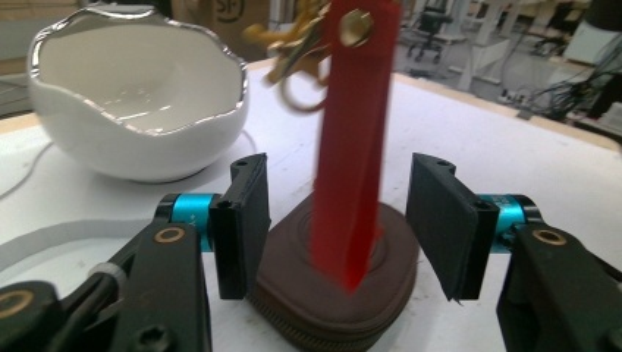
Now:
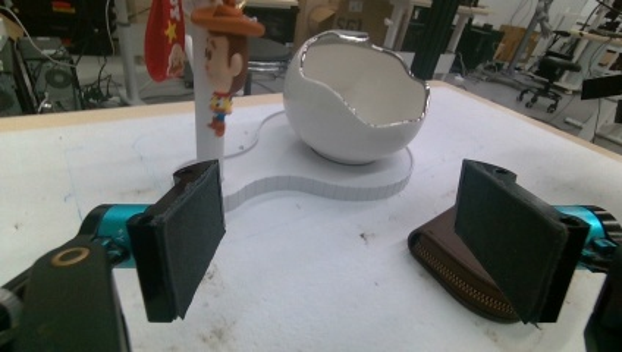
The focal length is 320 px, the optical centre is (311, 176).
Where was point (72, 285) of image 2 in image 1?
on the gripper
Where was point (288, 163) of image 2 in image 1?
[70, 202]
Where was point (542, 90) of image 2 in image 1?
[426, 43]
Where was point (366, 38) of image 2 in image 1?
[148, 13]
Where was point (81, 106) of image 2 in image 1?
out of view
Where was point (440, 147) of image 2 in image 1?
[300, 129]
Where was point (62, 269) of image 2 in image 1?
on the gripper
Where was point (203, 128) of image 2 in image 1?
out of view
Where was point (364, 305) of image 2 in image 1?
out of view
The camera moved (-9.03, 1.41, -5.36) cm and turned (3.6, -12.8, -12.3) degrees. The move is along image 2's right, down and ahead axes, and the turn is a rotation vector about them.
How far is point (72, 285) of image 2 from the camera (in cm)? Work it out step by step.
Match in image 1: it moves with the camera, so can't triangulate
Depth by eye: about 5.4 cm
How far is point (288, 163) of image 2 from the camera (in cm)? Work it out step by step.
Match in image 1: (70, 202)
Lens distortion: small
With the camera's turn undone = (70, 202) rotated by (-3.6, 12.8, 12.3) degrees = (165, 179)
Parallax in x = 165 - 288 = -123 px
Pixels from centre = 165 - 311 = -146 px
Depth = (focal length * move right - pixels from centre * move ahead) / parallax = (320 * (-9.03) - (-146) * (-5.36)) / (-123) = (-2889.6 - 782.56) / (-123) = -3672.16 / (-123) = 29.9 cm
